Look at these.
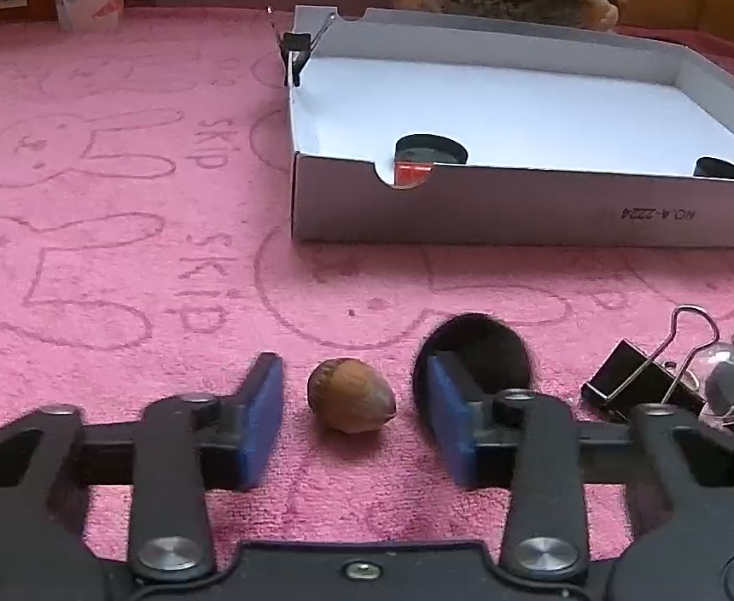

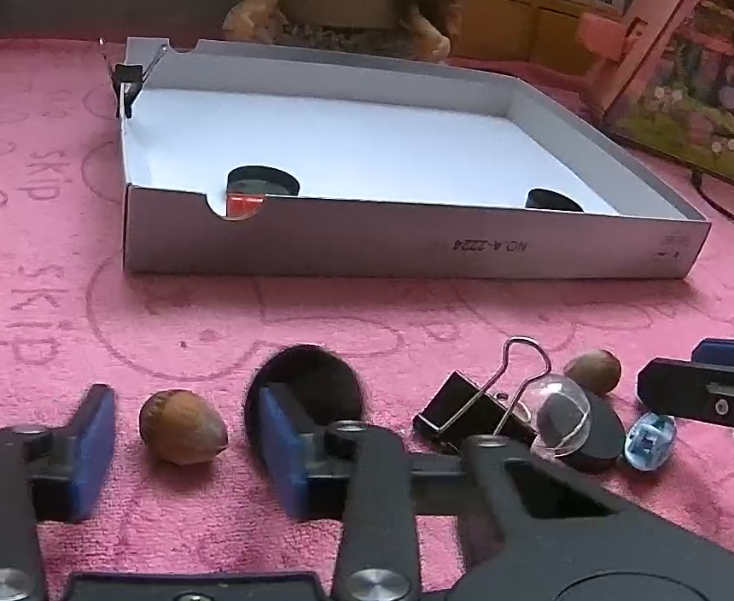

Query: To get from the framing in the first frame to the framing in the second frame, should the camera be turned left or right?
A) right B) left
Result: A)
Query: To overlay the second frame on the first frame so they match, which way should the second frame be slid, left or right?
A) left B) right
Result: B)
